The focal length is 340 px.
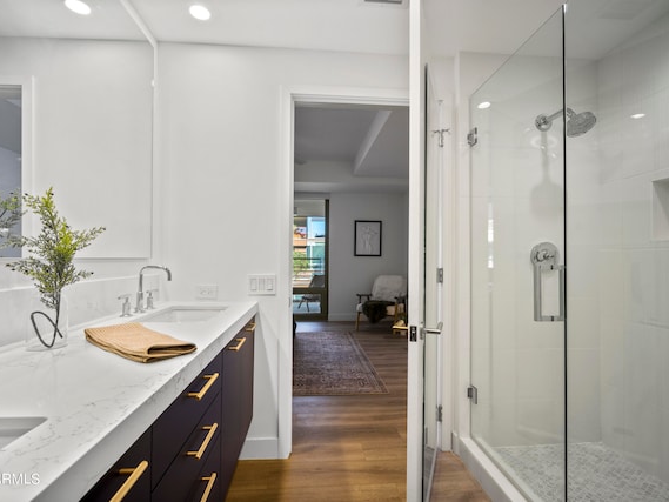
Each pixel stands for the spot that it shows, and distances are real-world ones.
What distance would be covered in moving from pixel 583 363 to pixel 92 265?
248 centimetres

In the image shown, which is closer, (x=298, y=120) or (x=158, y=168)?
(x=158, y=168)

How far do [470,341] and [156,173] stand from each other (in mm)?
2120

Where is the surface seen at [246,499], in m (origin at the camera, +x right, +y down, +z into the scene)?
(-0.43, 1.20, 1.64)

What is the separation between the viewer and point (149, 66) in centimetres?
191

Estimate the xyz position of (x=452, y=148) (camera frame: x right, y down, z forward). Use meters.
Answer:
(0.72, -0.62, 2.08)

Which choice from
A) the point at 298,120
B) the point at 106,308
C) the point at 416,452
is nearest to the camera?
the point at 416,452

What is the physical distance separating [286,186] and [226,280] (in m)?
0.66

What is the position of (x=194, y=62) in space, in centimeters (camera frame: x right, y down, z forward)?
(-83, -112, 201)

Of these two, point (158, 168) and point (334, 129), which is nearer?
point (158, 168)

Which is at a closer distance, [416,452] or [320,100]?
[416,452]

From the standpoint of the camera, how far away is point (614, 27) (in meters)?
1.65

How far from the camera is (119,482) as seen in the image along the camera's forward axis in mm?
571

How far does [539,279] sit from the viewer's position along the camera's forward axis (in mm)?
1800

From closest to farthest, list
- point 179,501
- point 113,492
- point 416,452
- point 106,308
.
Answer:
point 113,492 → point 179,501 → point 416,452 → point 106,308

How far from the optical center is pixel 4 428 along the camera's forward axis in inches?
23.0

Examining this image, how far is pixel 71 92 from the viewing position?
1.31 meters

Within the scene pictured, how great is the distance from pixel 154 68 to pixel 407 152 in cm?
312

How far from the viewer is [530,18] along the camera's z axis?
179cm

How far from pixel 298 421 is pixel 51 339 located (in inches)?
70.0

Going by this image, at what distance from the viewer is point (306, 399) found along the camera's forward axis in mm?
2842

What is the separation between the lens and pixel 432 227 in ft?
5.23

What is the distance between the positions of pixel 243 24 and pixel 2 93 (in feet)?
3.98
